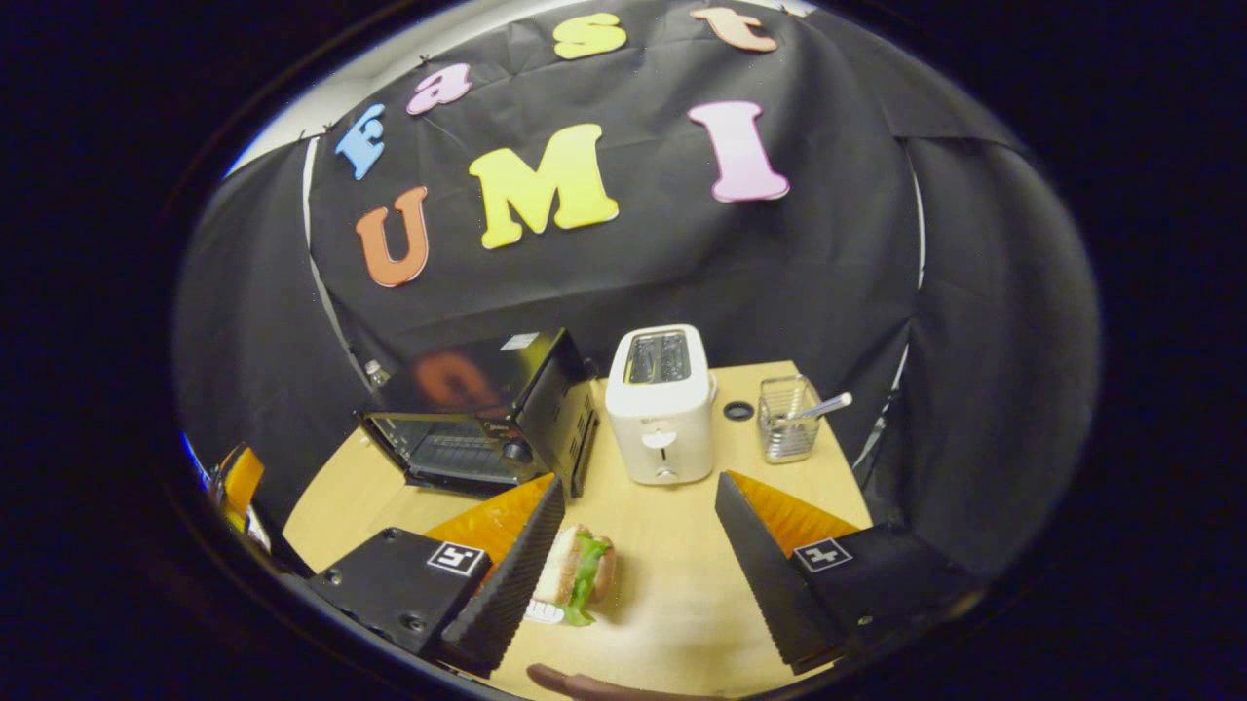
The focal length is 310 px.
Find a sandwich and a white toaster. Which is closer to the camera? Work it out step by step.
Sandwich: pixel (578, 572), depth: about 19.4 cm
White toaster: pixel (660, 386), depth: about 36.5 cm
Depths: 19.4 < 36.5
Closer to the camera: sandwich
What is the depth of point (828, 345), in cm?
68.0
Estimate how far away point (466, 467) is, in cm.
43.8
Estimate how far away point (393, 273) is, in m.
0.73
